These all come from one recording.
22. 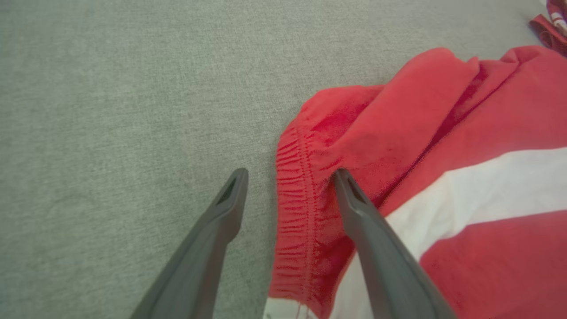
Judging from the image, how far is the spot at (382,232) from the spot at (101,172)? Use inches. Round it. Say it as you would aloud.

five inches

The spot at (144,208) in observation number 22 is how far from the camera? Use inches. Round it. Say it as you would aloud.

four inches

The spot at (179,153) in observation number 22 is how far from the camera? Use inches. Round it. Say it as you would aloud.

five inches

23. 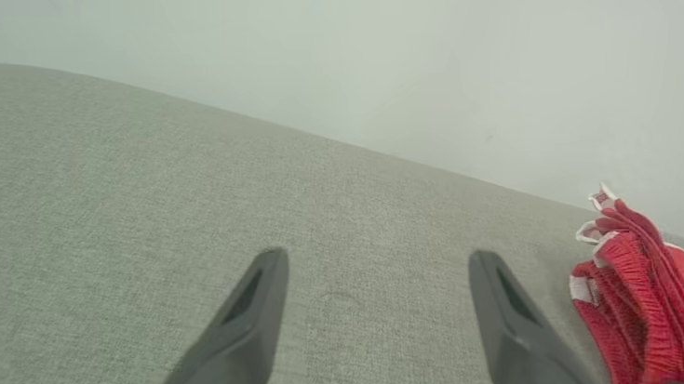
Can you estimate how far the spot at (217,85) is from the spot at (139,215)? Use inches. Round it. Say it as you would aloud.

sixteen inches

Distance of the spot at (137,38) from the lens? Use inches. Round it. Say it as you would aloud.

twenty-four inches

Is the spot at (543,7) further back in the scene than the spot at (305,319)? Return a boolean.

true

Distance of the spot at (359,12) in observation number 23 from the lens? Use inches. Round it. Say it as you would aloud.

twenty-three inches

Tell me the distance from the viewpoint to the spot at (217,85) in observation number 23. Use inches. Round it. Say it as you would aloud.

twenty-five inches

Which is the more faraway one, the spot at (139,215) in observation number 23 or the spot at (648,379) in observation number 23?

the spot at (139,215) in observation number 23

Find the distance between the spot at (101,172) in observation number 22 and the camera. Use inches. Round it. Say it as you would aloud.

four inches

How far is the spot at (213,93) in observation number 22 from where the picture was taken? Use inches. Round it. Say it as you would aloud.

five inches

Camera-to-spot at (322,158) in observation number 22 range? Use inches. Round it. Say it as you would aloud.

four inches

